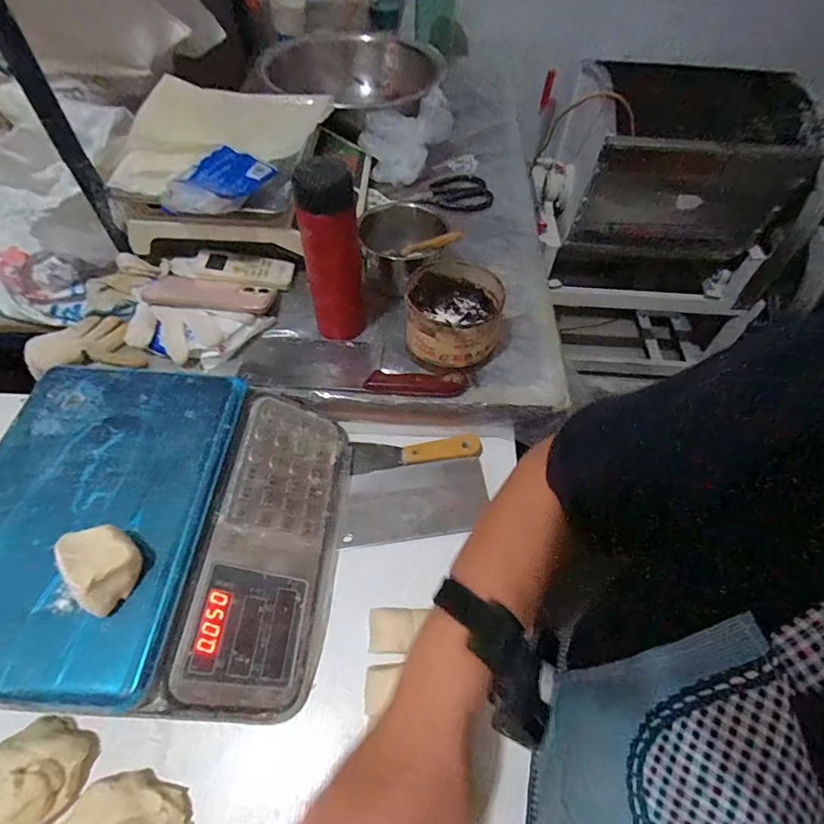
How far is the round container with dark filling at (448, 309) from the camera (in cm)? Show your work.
Edges: (455, 261), (455, 370)
Physical size ≈ 13.9 cm
Size in the image = 370 − 261 = 109 px
Focal length ≈ 460 px
Distance from the camera = focal length × physical size / size in the image = 460 × 13.9 / 109 = 58.7 cm
